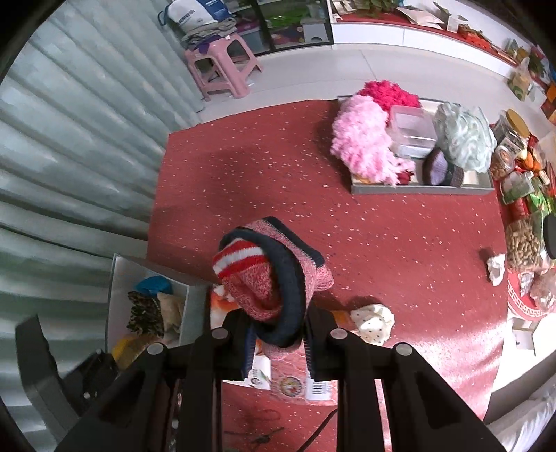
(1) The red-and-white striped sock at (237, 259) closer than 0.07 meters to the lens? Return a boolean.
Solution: false
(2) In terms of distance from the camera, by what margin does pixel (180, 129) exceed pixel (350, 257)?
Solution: 0.676 meters
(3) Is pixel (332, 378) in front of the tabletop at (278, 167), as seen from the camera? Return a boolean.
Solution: true
